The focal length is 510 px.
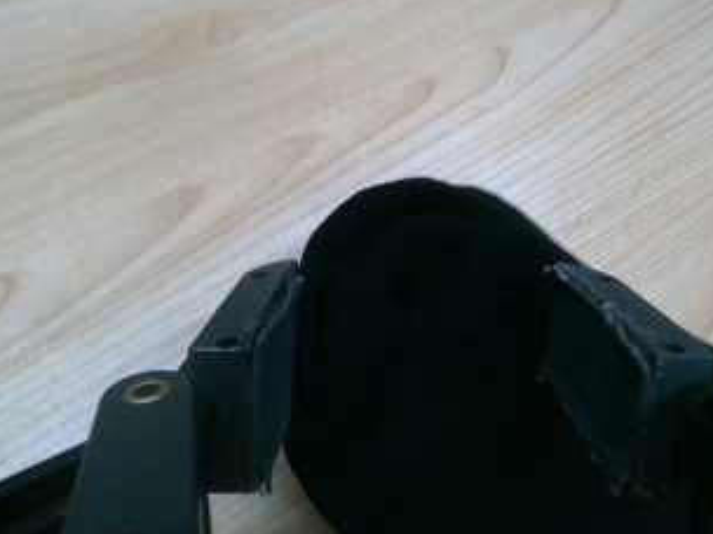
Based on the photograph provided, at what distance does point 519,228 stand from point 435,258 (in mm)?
23

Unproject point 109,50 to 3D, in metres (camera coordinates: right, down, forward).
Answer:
(-0.080, -0.070, 0.167)

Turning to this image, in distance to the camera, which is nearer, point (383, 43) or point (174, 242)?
point (174, 242)

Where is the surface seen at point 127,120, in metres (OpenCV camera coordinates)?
(-0.067, -0.043, 0.152)

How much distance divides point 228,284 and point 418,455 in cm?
6.3

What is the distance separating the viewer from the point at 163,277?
0.13m

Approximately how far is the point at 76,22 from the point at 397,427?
170 mm

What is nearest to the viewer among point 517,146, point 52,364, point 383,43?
point 52,364

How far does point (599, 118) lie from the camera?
0.16 m

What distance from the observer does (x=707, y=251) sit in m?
0.14

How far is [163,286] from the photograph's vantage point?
4.96 inches

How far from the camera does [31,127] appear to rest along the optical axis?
0.15m

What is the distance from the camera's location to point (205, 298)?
0.12m

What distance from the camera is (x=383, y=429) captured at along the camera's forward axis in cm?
9.5

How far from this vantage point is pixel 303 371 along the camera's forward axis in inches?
3.81

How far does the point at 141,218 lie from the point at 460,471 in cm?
10.1

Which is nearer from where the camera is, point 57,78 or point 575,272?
point 575,272

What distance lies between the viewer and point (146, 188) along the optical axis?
0.14m

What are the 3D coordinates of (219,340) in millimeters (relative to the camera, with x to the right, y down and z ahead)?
(-19, 11, 73)

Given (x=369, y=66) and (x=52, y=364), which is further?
(x=369, y=66)

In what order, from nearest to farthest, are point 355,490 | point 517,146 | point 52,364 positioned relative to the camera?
point 355,490 < point 52,364 < point 517,146

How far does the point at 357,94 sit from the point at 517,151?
53 millimetres

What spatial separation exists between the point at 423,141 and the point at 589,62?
0.248 ft
